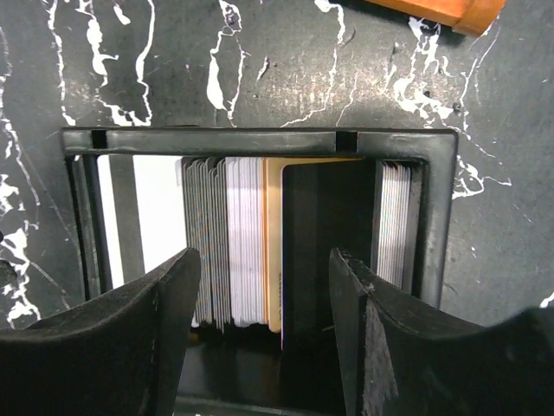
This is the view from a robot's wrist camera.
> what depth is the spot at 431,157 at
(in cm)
12.0
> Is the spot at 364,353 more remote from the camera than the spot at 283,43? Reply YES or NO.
NO
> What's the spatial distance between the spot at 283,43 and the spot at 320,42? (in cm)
1.9
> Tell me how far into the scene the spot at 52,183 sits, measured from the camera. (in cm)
23.5
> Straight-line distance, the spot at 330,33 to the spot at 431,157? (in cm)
10.0
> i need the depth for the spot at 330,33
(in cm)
18.7
